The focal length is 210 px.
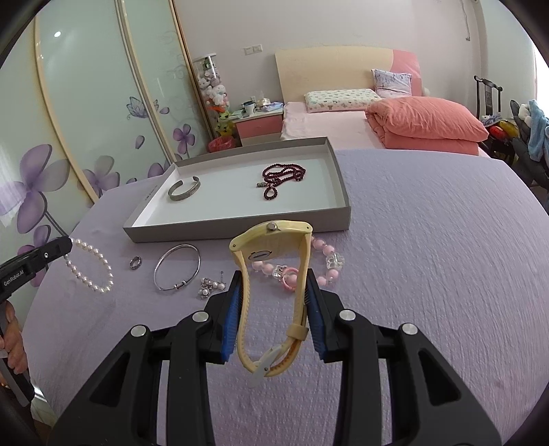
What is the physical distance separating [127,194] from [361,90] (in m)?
2.00

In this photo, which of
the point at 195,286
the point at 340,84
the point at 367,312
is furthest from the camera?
the point at 340,84

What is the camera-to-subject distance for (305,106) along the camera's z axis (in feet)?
5.41

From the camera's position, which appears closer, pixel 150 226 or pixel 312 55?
pixel 150 226

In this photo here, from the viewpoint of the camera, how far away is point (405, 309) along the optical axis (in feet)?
0.49

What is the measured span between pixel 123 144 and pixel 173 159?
1.720 feet

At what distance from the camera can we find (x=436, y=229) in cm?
20.1

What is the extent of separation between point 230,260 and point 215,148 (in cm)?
187.9

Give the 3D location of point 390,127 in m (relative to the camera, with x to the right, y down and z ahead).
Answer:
(0.579, -0.472, 0.862)

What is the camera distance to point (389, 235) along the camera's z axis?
214 mm

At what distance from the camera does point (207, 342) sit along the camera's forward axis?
0.07 meters

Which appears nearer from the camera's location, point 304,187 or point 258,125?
point 304,187

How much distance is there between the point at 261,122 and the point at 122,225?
1.72 meters

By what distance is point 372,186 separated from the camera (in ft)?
0.93

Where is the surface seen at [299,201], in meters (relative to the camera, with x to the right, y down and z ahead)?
(0.034, -0.029, 0.284)

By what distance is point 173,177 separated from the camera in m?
0.41

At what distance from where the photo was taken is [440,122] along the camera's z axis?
28.94 inches

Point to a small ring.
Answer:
(135, 262)

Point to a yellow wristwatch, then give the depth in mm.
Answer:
[271,247], 118 mm
